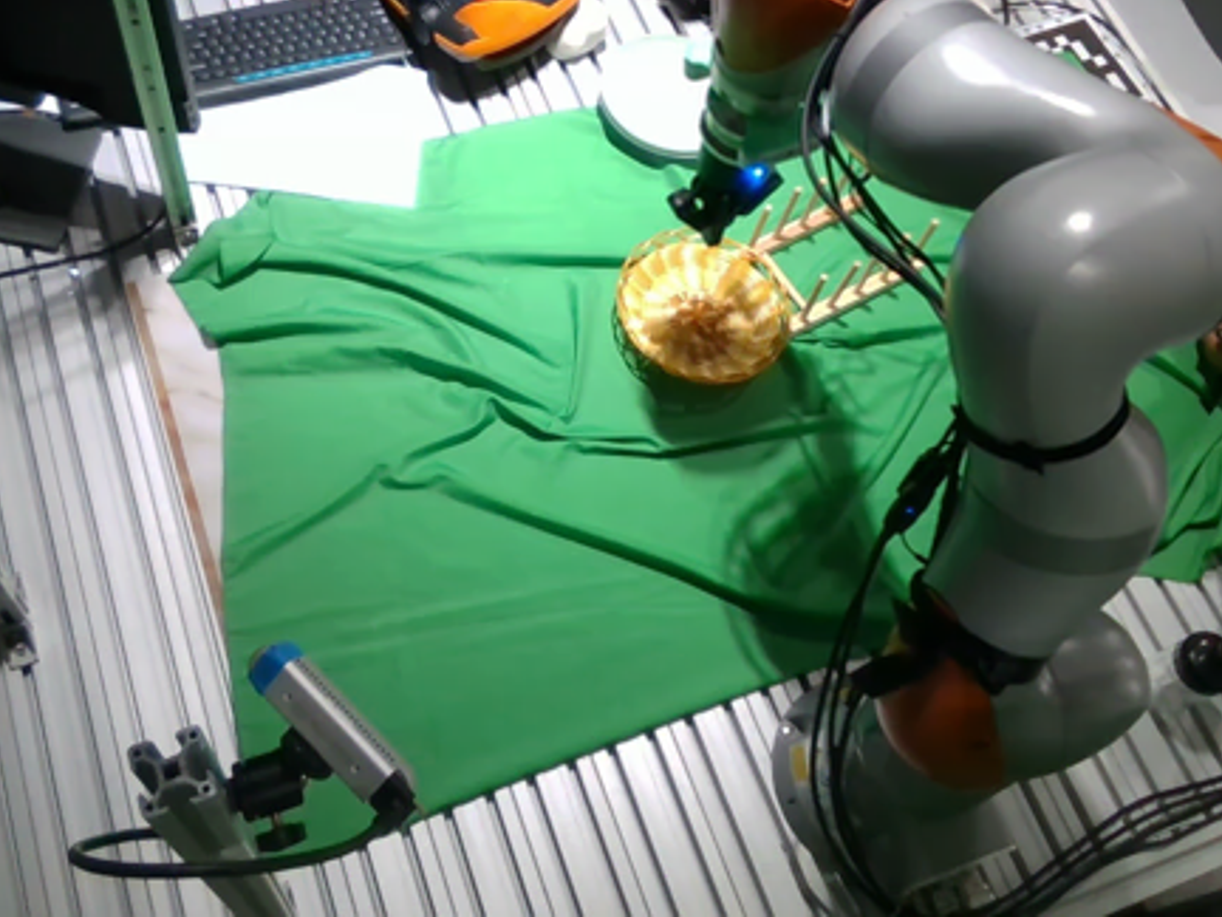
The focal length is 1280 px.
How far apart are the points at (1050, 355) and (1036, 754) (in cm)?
34.7
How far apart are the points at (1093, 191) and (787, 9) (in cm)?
34.5
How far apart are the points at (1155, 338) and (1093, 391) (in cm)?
4.7
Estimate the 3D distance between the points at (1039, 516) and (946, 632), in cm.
12.4
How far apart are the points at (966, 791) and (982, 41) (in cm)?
55.0
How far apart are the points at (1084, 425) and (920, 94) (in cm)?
25.2
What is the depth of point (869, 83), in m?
0.915
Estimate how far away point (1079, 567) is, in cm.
87.6
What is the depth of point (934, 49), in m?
0.885
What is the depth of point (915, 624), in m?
0.969
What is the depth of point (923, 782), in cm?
98.1
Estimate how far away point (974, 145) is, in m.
0.876
